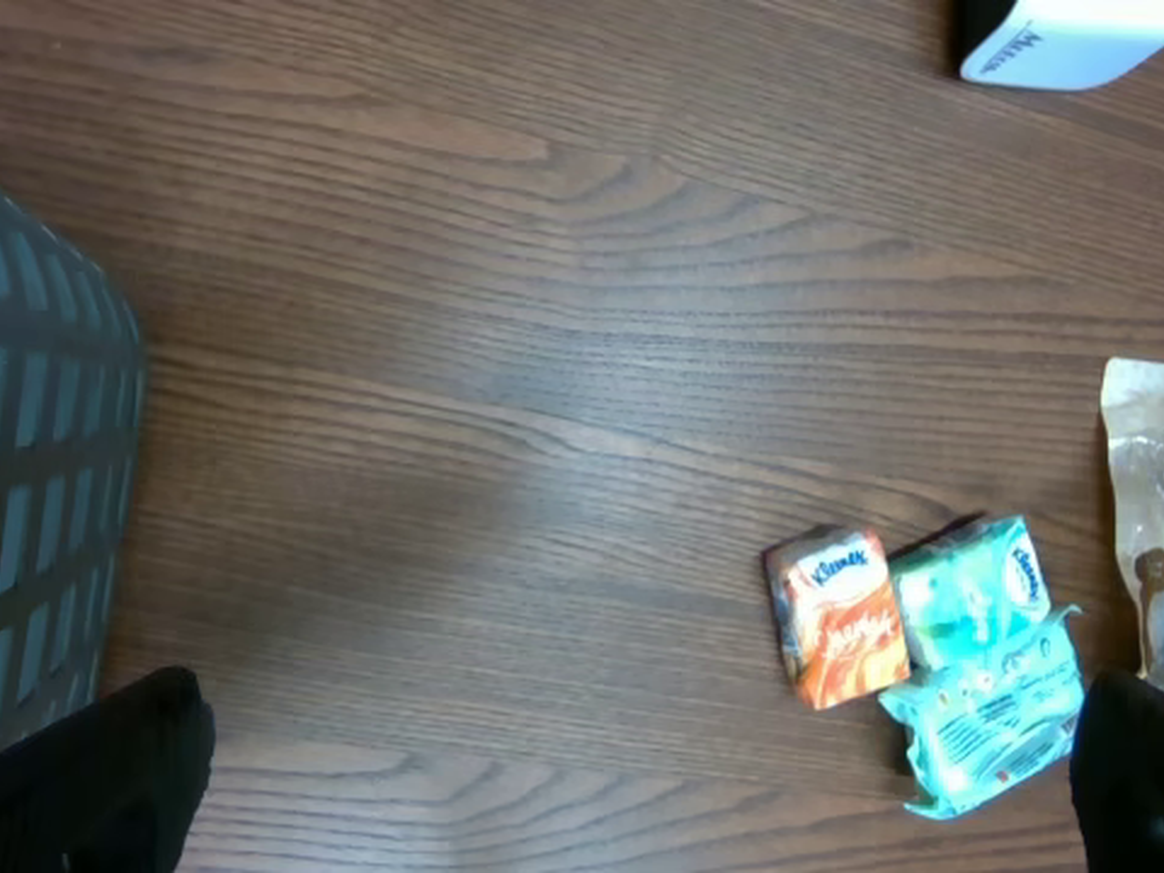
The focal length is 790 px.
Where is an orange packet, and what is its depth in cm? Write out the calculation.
Location: (828, 571)
Opposite edges: (815, 530), (856, 697)
Size in the image = √((856 - 815)² + (697 - 530)²) = 172 px
Physical size ≈ 8.0 cm
Distance = focal length · physical size / size in the image = 790 · 8.0 / 172 = 36.7 cm
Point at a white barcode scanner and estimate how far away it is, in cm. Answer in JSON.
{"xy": [1043, 44], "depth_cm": 36.6}
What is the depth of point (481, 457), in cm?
35.7
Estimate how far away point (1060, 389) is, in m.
0.42
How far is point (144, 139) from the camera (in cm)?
32.4
